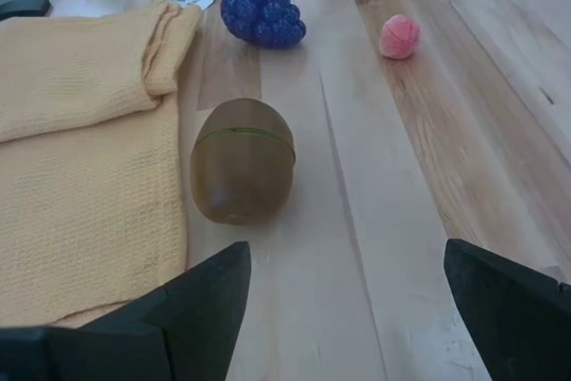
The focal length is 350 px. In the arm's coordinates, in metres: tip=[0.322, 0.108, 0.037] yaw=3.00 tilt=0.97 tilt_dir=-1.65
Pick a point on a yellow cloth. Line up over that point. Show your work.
Yellow cloth: pixel (71, 160)
Where the gripper would land: (349, 305)
Offset right in the image ≈ -0.168 m
Offset up in the image ≈ 0.092 m
Image right, in the arm's axes = (cos(yaw), sin(yaw)) = (cos(3.00), sin(3.00)) = (-0.990, 0.141)
Image up, in the arm's axes = (-sin(yaw), cos(yaw)) = (-0.141, -0.990)
Move = offset right × image right + offset up × image up = -0.168 × (-0.990, 0.141) + 0.092 × (-0.141, -0.990) = (0.153, -0.115) m
New position = tip + move = (0.322, 0.108) + (0.153, -0.115) = (0.475, -0.007) m
Distance to move = √(0.153² + (-0.115)²) = 0.191 m
Lined up before the move (within 0.02 m)? 0.191 ≥ 0.02, so no
